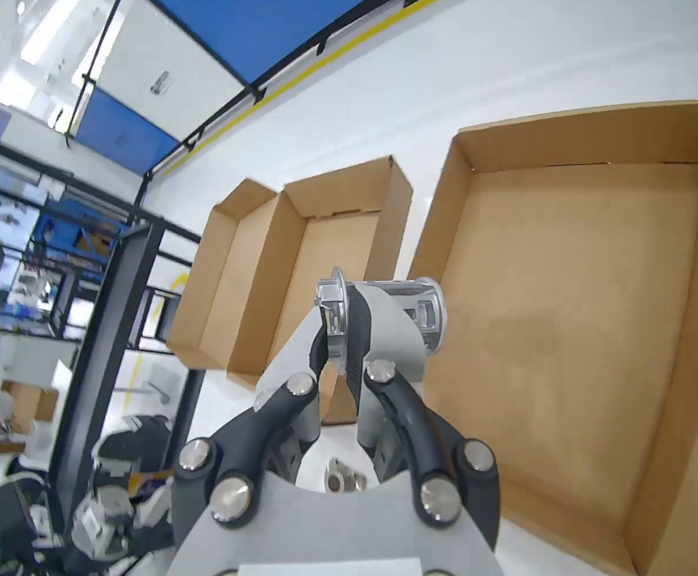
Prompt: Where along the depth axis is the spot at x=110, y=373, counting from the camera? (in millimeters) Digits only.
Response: 607

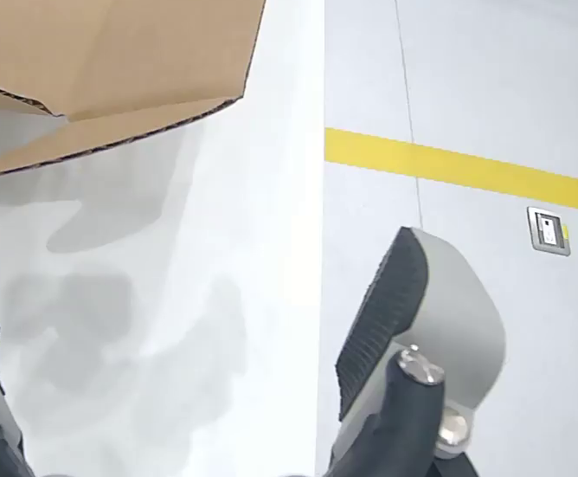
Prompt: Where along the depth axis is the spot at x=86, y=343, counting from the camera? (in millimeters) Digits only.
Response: 219

